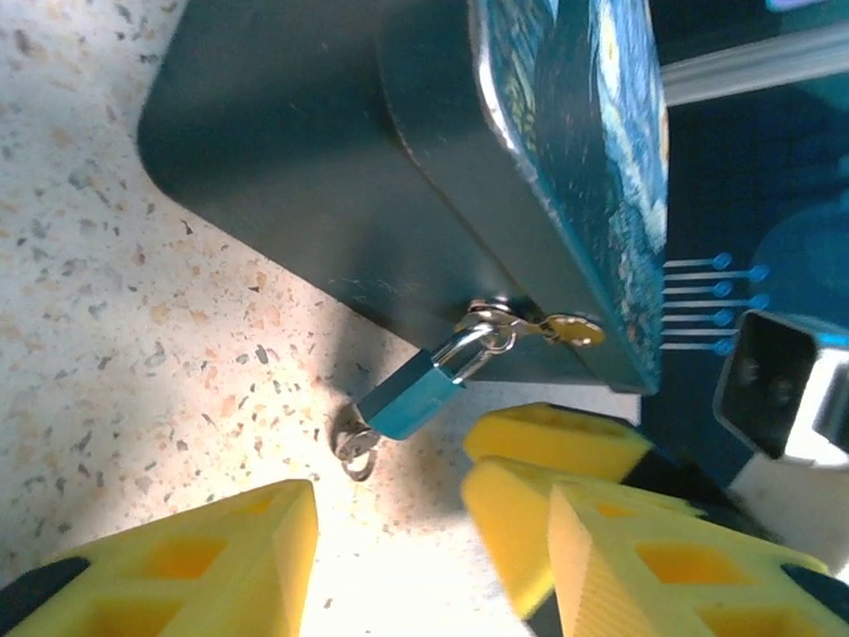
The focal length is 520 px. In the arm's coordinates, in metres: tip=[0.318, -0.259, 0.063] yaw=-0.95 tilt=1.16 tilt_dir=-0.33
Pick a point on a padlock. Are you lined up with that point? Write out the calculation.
Padlock: pixel (409, 396)
Spot straight below the gripper: (235, 475)
Error right in the picture ~ 0.033 m
Error up in the picture ~ 0.017 m
Picture right, in the arm's axes = (cos(yaw), sin(yaw)) = (cos(-0.95), sin(-0.95)) = (0.582, -0.813)
Picture up, in the arm's axes = (-sin(yaw), cos(yaw)) = (0.813, 0.582)
Move = error right * picture right + error up * picture up = 0.033 * (0.582, -0.813) + 0.017 * (0.813, 0.582) = (0.033, -0.017) m
Target = tip + move = (0.318, -0.259) + (0.033, -0.017) = (0.351, -0.276) m
Distance to move = sqrt(0.033**2 + (-0.017)**2) = 0.037 m
Lined up (within 0.02 m)? 0.037 >= 0.02, so no
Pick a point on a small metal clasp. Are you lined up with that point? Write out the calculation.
Small metal clasp: pixel (498, 323)
Spot straight below the gripper: (235, 475)
Error right in the picture ~ 0.039 m
Error up in the picture ~ 0.036 m
Picture right, in the arm's axes = (cos(yaw), sin(yaw)) = (cos(-0.95), sin(-0.95)) = (0.582, -0.813)
Picture up, in the arm's axes = (-sin(yaw), cos(yaw)) = (0.813, 0.582)
Move = error right * picture right + error up * picture up = 0.039 * (0.582, -0.813) + 0.036 * (0.813, 0.582) = (0.052, -0.011) m
Target = tip + move = (0.318, -0.259) + (0.052, -0.011) = (0.370, -0.270) m
Distance to move = sqrt(0.052**2 + (-0.011)**2) = 0.053 m
Lined up (within 0.02 m)? 0.053 >= 0.02, so no
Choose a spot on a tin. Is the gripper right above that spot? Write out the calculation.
Tin: pixel (307, 174)
Spot straight below the gripper: (235, 475)
Error right in the picture ~ -0.021 m (as if seen from straight overhead; perspective puts the point's pixel right of the landing spot)
Error up in the picture ~ 0.057 m
Picture right, in the arm's axes = (cos(yaw), sin(yaw)) = (cos(-0.95), sin(-0.95)) = (0.582, -0.813)
Picture up, in the arm's axes = (-sin(yaw), cos(yaw)) = (0.813, 0.582)
Move = error right * picture right + error up * picture up = -0.021 * (0.582, -0.813) + 0.057 * (0.813, 0.582) = (0.034, 0.050) m
Target = tip + move = (0.318, -0.259) + (0.034, 0.050) = (0.352, -0.209) m
Distance to move = sqrt(0.034**2 + 0.050**2) = 0.060 m
Lined up (within 0.02 m)? 0.060 >= 0.02, so no
